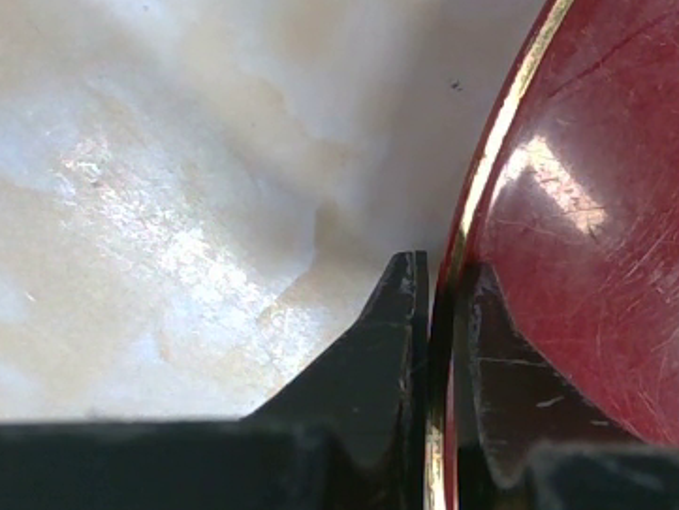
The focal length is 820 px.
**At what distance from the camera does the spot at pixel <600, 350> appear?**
~15.9cm

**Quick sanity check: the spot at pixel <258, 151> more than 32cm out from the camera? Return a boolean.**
False

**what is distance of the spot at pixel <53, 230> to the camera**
~14.8cm

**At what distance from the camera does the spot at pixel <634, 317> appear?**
~15.6cm

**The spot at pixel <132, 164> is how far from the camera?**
~14.3cm

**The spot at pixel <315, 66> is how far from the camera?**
~13.5cm

